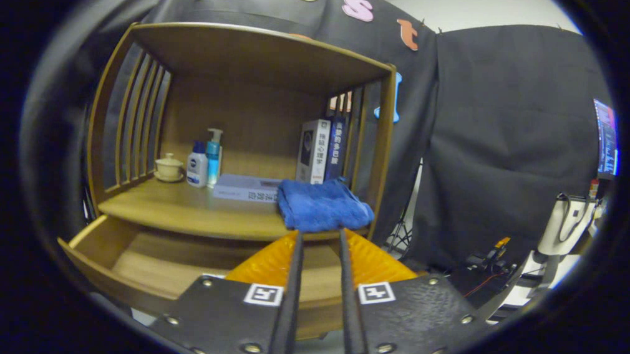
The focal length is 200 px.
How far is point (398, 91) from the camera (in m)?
0.965
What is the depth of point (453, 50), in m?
0.945
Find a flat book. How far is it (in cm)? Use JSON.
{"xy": [247, 187], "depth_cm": 48.1}
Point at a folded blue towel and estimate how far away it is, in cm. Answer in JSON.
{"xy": [324, 205], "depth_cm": 35.8}
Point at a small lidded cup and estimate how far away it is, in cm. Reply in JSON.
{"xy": [169, 167], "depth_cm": 43.2}
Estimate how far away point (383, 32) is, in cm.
85.6
